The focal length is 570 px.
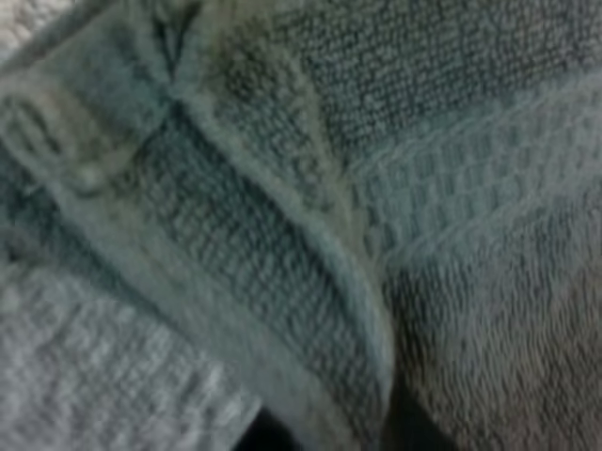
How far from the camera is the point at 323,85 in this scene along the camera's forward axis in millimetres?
104

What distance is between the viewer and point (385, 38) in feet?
0.355

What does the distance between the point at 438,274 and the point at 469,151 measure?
0.025 meters

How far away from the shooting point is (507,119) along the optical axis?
11.8 centimetres

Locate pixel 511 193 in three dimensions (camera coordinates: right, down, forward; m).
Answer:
(0.041, -0.009, 0.119)

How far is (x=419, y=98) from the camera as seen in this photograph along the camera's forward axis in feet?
0.364

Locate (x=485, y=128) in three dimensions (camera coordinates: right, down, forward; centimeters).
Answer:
(3.5, -2.2, 11.6)

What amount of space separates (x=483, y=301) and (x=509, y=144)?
0.033 meters

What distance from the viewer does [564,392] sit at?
0.424 ft

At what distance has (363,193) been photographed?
10.7 centimetres

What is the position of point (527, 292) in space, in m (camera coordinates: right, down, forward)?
(0.046, 0.012, 0.125)

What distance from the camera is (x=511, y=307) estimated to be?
0.123m

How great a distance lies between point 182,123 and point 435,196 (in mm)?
50

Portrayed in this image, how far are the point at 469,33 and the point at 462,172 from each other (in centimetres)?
2.8

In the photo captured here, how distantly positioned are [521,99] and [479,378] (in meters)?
0.058

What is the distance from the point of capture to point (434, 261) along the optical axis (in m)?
0.113

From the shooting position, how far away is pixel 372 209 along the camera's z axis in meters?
0.108

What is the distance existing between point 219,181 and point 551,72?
0.251 feet
